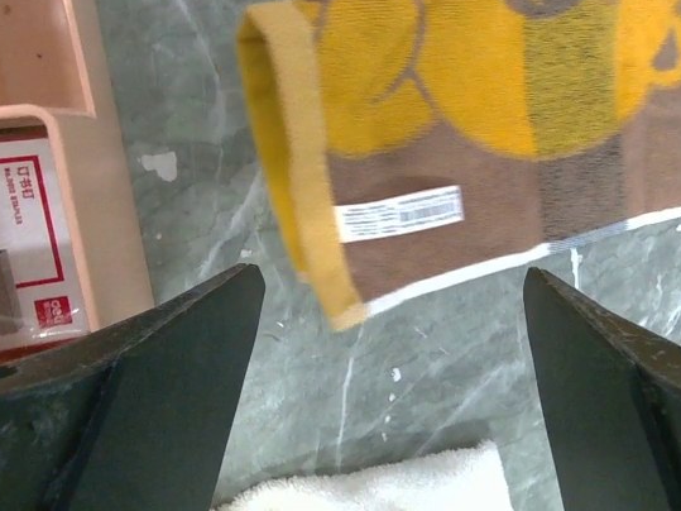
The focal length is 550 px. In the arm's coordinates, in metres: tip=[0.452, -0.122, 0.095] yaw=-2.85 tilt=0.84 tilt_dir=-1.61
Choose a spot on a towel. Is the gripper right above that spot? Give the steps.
Towel: pixel (509, 111)
Going straight down, the gripper lands at: (338, 236)
Error right in the picture: about 0.078 m
Error up in the picture: about 0.052 m
Picture right, in the arm's axes = (cos(yaw), sin(yaw)) = (cos(-2.85), sin(-2.85)) = (-0.958, -0.287)
Picture up, in the arm's axes = (-sin(yaw), cos(yaw)) = (0.287, -0.958)
Move = error right * picture right + error up * picture up = 0.078 * (-0.958, -0.287) + 0.052 * (0.287, -0.958) = (-0.060, -0.072) m
New position = tip + move = (0.452, -0.122) + (-0.060, -0.072) = (0.392, -0.194) m
Length of the move = sqrt((-0.060)^2 + (-0.072)^2) = 0.094 m
Lined up (within 0.02 m)? 0.094 >= 0.02, so no
